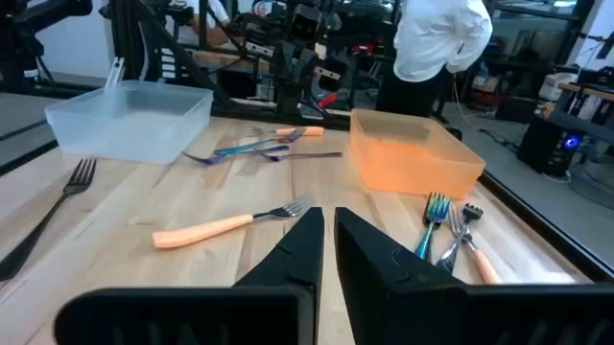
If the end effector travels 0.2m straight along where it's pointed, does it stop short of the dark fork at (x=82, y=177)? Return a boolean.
true
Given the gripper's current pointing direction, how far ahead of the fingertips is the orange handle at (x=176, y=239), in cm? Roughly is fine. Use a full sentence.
The fingertips would draw even with the orange handle at (x=176, y=239) after a forward move of 16cm.
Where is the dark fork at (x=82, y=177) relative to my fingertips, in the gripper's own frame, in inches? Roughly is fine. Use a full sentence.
It's 11in to the left, 3in down and 10in forward in the gripper's frame.
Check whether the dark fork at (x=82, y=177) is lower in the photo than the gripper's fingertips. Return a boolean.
False.
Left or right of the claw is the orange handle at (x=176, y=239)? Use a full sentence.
In this image, the orange handle at (x=176, y=239) sits on the gripper's left.
